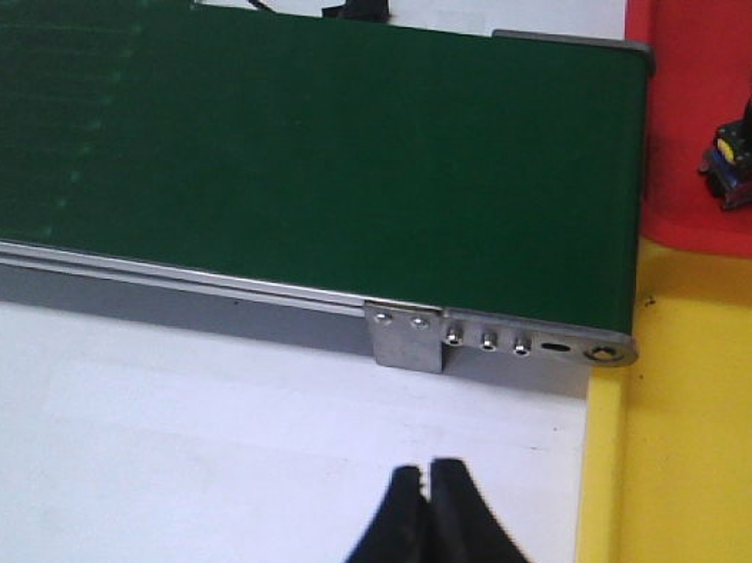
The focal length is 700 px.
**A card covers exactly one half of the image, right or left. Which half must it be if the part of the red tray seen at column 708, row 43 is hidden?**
right

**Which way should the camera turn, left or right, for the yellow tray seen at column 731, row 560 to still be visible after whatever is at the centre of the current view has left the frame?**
right

